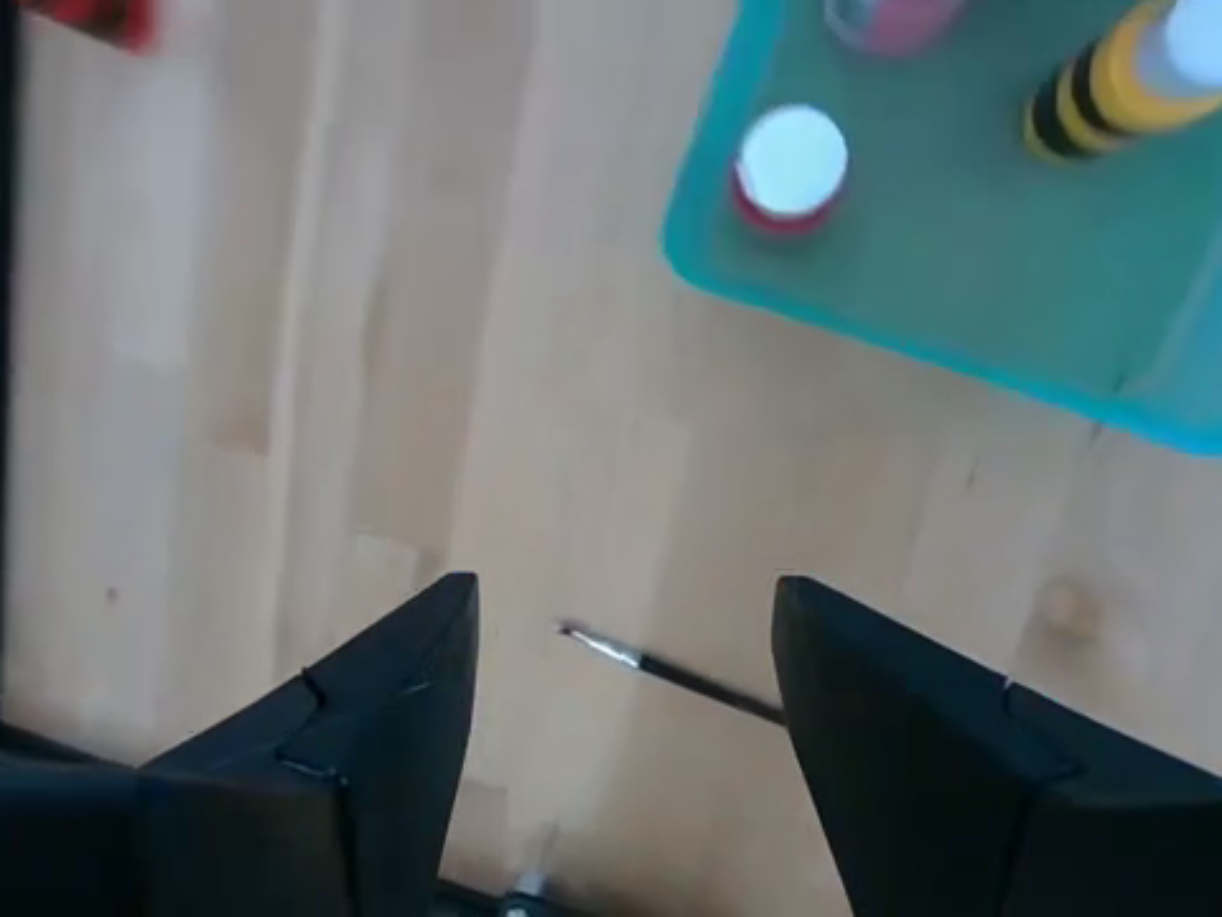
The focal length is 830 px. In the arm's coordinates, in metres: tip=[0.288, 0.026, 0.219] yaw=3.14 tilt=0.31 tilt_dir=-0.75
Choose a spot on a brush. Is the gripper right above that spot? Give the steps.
Brush: pixel (673, 673)
Spot straight below the gripper: (706, 435)
Gap right in the picture ~ -0.012 m
Gap up in the picture ~ -0.104 m
Picture right, in the arm's axes = (cos(yaw), sin(yaw)) = (cos(3.14), sin(3.14)) = (-1.000, 0.002)
Picture up, in the arm's axes = (-sin(yaw), cos(yaw)) = (-0.002, -1.000)
Move = gap right * picture right + gap up * picture up = -0.012 * (-1.000, 0.002) + (-0.104) * (-0.002, -1.000) = (0.012, 0.104) m
Goal = tip + move = (0.288, 0.026) + (0.012, 0.104) = (0.300, 0.130) m
Distance to move = sqrt(0.012**2 + 0.104**2) = 0.105 m
Lined up (within 0.02 m)? 0.105 >= 0.02, so no
